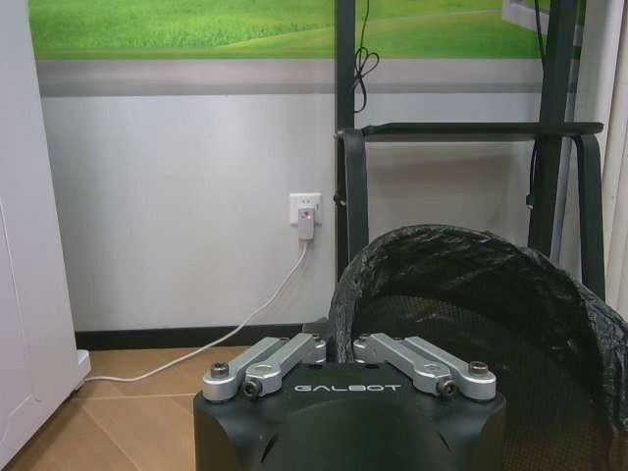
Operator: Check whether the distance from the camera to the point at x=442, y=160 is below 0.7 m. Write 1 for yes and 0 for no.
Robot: 0
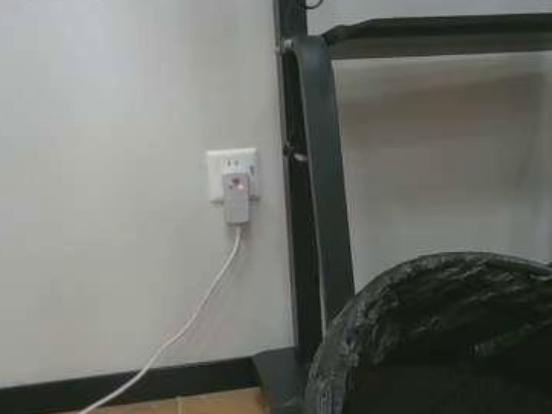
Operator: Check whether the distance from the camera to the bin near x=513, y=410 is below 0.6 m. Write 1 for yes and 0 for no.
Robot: 1
